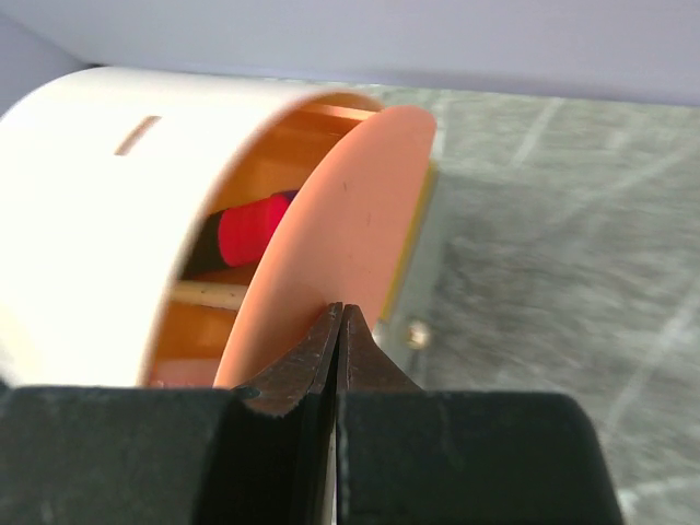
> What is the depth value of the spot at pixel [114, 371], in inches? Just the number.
5.5
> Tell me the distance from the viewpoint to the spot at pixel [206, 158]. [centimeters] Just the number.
14.6
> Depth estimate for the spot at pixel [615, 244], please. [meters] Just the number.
0.302
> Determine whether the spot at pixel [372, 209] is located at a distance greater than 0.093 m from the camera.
yes
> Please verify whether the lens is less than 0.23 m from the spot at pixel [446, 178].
no
